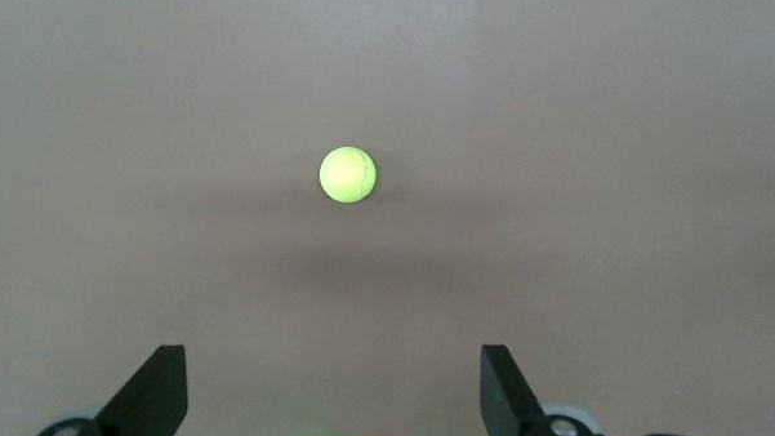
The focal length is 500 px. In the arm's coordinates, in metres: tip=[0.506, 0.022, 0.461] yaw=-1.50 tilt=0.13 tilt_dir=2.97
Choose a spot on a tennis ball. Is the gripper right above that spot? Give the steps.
Tennis ball: at (346, 172)
Going straight down, the gripper lands at: (369, 134)
Error right in the image ~ -0.025 m
Error up in the image ~ -0.033 m
Image right, in the arm's axes = (cos(yaw), sin(yaw)) = (cos(-1.50), sin(-1.50)) = (0.071, -0.997)
Image up, in the arm's axes = (-sin(yaw), cos(yaw)) = (0.997, 0.071)
Move = error right * image right + error up * image up = -0.025 * (0.071, -0.997) + (-0.033) * (0.997, 0.071) = (-0.035, 0.023) m
Goal = tip + move = (0.506, 0.022) + (-0.035, 0.023) = (0.471, 0.045) m
Length of the move = sqrt((-0.035)**2 + 0.023**2) = 0.042 m
Lined up (within 0.02 m)? 0.042 >= 0.02, so no
